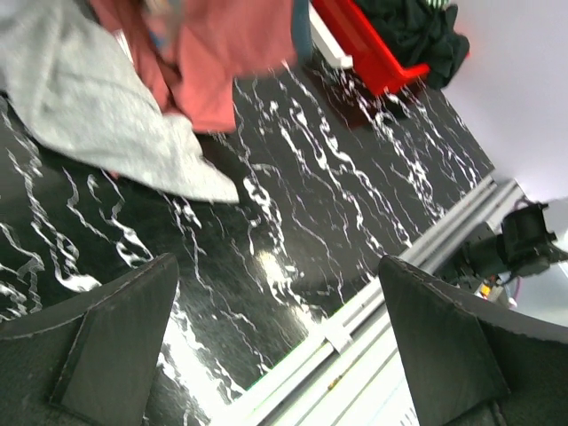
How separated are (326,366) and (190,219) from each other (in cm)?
23.0

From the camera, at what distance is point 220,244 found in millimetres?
392

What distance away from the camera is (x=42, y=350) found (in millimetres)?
65

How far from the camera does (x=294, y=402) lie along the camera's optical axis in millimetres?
365

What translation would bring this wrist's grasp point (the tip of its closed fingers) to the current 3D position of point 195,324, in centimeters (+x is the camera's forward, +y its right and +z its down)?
(19.8, -8.8, 9.0)

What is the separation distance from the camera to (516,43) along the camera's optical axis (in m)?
0.663

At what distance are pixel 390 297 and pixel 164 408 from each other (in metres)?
0.270

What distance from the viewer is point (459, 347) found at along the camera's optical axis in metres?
0.082

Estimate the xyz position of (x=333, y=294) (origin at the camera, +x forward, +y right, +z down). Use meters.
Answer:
(0.437, 0.061, 0.098)

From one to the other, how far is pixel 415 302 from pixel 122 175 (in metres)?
0.345

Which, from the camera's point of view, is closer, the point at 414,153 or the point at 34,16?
the point at 34,16

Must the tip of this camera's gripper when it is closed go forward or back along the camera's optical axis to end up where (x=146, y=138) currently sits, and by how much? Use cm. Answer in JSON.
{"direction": "forward", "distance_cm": 18.2}

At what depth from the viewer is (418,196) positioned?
1.939 ft

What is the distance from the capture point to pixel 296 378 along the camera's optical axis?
376 mm

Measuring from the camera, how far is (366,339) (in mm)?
436

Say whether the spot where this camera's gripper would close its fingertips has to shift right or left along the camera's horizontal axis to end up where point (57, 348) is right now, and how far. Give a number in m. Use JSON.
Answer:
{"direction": "left", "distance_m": 0.044}

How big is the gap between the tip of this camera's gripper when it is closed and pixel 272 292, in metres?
0.260

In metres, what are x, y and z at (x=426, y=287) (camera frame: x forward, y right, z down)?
(0.102, 0.042, 0.021)

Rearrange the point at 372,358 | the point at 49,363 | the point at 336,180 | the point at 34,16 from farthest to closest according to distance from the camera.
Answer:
the point at 336,180 > the point at 372,358 > the point at 34,16 > the point at 49,363

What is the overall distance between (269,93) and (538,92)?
546 mm

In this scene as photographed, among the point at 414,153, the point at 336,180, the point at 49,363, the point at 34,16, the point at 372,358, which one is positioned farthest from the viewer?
the point at 414,153

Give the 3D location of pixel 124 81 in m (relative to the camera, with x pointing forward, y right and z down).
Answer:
(0.335, -0.157, -0.132)

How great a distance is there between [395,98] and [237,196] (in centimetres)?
42.7

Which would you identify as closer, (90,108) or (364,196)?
(90,108)

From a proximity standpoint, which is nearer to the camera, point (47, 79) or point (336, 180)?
point (47, 79)

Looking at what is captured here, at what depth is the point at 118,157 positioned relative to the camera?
1.083 ft

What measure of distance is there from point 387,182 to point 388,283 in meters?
0.456
